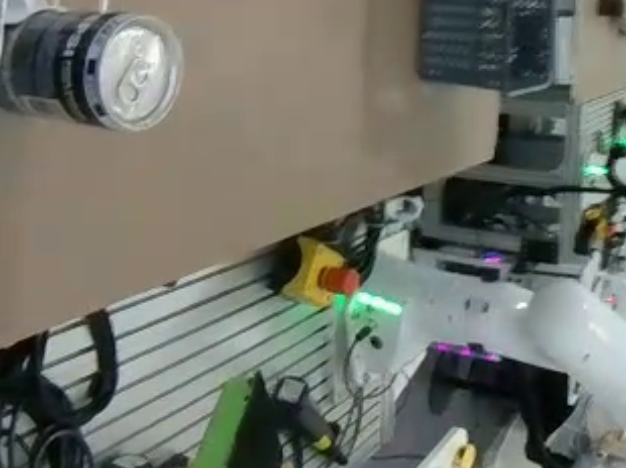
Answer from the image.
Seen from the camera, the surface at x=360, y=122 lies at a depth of 83 cm.
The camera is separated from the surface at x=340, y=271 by 96 cm.
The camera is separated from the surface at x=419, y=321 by 110 cm.
